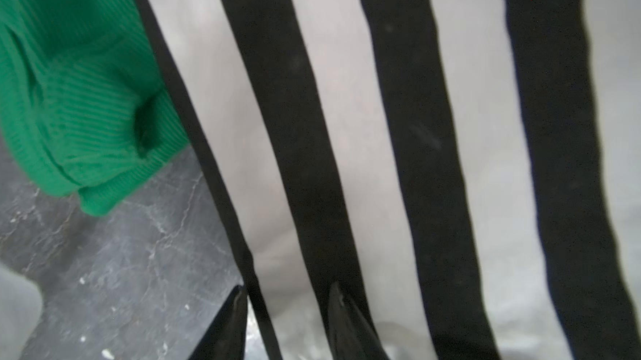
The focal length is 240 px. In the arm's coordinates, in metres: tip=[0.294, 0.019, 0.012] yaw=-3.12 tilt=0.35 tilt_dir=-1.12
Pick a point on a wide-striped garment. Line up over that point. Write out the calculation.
Wide-striped garment: at (389, 129)
Where the gripper would land: (295, 295)
Offset right in the picture ≈ 0.031 m
Offset up in the picture ≈ 0.060 m
Picture right, in the arm's axes = (cos(yaw), sin(yaw)) = (cos(-3.12), sin(-3.12)) = (-1.000, -0.022)
Picture up, in the arm's axes = (-sin(yaw), cos(yaw)) = (0.022, -1.000)
Move = offset right × picture right + offset up × picture up = 0.031 × (-1.000, -0.022) + 0.060 × (0.022, -1.000) = (-0.030, -0.061) m
Target = tip + move = (0.294, 0.019) + (-0.030, -0.061) = (0.264, -0.042) m
Distance to move = √((-0.030)² + (-0.061)²) = 0.068 m
Lined up already (within 0.02 m)? 0.068 ≥ 0.02, so no
